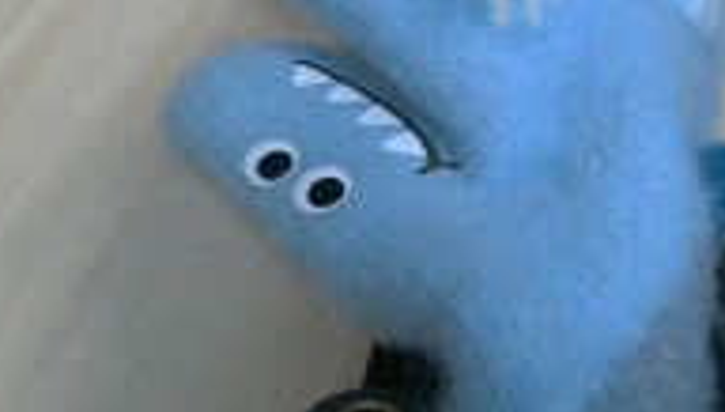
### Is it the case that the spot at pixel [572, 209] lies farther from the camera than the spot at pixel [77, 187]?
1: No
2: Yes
1

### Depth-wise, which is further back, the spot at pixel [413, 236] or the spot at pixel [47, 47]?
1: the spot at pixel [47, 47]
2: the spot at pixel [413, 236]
1

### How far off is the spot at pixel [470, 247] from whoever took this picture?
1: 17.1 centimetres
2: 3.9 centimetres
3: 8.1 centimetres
3

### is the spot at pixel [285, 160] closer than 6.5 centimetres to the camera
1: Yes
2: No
2

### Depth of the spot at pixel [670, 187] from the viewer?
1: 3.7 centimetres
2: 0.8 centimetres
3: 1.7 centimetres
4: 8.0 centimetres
4

